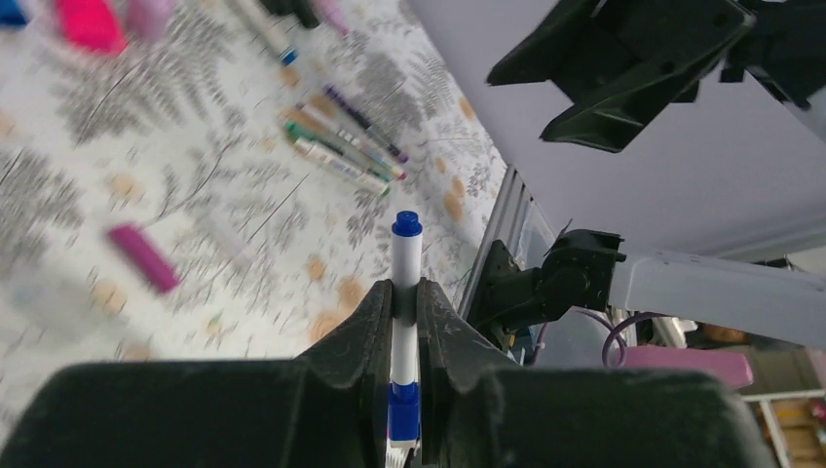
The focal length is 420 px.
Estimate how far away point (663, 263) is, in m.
0.381
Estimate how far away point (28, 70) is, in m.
0.211
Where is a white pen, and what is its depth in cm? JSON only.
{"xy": [319, 153], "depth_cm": 34.9}
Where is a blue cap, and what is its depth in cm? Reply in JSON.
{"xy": [405, 226], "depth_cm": 12.9}
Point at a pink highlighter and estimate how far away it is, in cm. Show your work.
Pixel: (128, 236)
Edge pixels: (117, 226), (174, 287)
Size in the image = √((174 - 117)² + (287 - 226)²) = 83 px
Physical size ≈ 4.2 cm
Depth = focal length × physical size / size in the image = 420 × 4.2 / 83 = 21.3 cm
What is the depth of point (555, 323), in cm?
64.5
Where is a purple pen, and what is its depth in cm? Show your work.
Pixel: (374, 132)
Edge pixels: (324, 87), (406, 161)
Size in the image = √((406 - 324)² + (161 - 87)²) = 110 px
Physical size ≈ 11.3 cm
Depth = focal length × physical size / size in the image = 420 × 11.3 / 110 = 43.1 cm
